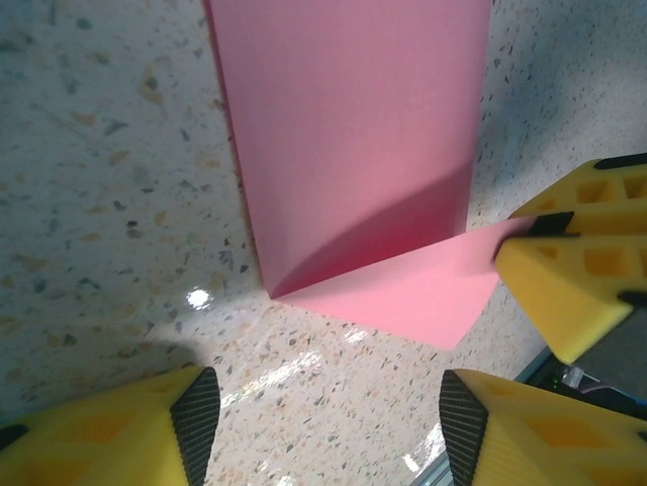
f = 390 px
Depth reading at the spot at pixel (605, 98)? Roughly is fine. 24 centimeters
I need to know: is the spot at pixel (419, 119) over 6 centimeters from the camera? Yep
What's the depth to the spot at pixel (410, 388)? Roughly is fine. 19 centimeters
